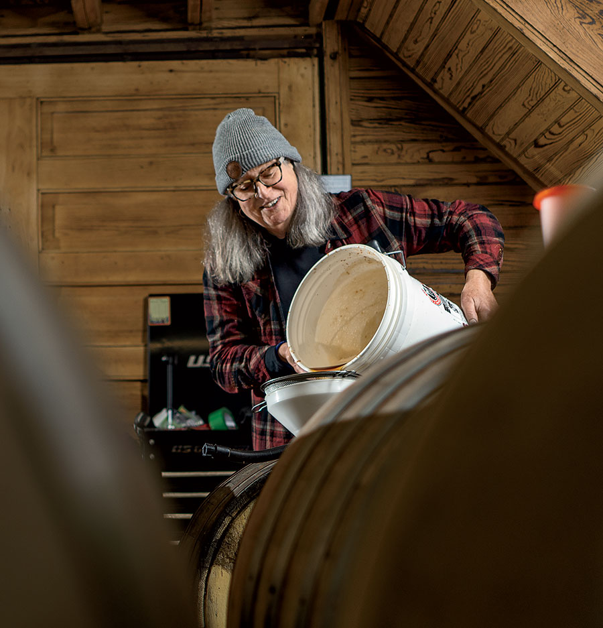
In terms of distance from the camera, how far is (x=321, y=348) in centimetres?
105

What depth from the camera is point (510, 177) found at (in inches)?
122

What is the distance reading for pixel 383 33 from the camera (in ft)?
10.1

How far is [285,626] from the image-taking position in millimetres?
223

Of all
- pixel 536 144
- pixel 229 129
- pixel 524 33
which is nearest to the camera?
pixel 229 129

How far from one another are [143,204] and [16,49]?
3.46 ft

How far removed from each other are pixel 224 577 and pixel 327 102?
118 inches

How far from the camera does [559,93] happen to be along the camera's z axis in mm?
2430

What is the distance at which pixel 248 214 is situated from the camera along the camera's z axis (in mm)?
1677

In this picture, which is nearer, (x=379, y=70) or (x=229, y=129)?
(x=229, y=129)

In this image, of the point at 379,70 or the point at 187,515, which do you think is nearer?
the point at 187,515

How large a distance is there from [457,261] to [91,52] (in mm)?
2136

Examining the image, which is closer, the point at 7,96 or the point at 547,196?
the point at 547,196

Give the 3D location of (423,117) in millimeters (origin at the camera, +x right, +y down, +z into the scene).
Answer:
(610, -980, 3170)

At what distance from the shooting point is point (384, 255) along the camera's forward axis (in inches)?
33.9

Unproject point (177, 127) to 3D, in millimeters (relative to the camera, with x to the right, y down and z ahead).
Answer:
(-626, -943, 3217)

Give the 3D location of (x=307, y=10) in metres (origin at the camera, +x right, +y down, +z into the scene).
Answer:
(0.03, -1.56, 3.27)

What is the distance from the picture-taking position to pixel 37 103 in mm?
3250

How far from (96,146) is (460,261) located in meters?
1.91

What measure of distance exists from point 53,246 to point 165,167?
2.24 ft

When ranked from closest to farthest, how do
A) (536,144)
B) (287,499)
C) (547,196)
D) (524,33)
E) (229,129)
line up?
(287,499), (547,196), (229,129), (524,33), (536,144)

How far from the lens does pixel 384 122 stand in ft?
10.4

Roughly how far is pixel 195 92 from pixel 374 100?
2.98ft
